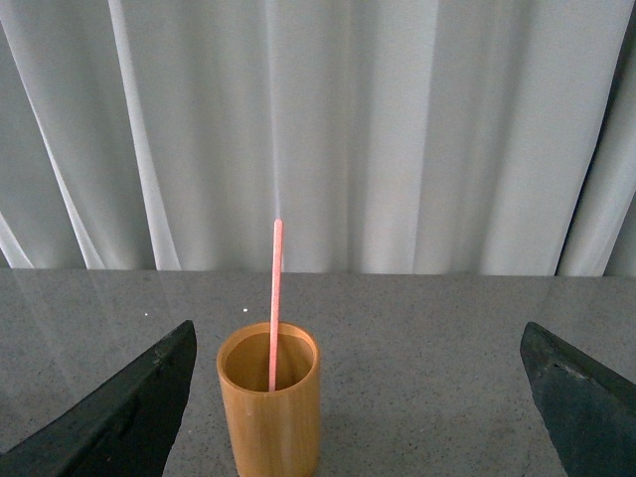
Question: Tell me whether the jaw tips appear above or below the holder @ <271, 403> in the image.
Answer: Above

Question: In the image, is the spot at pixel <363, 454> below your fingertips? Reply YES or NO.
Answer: YES

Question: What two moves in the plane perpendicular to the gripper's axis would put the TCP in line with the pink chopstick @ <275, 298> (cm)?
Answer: Left: 5 centimeters, then down: 14 centimeters

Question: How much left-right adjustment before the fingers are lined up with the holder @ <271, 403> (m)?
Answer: Left: 0.04 meters

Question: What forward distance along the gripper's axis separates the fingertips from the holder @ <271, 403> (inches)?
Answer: 4 inches

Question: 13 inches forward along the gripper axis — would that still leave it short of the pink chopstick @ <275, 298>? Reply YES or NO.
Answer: NO

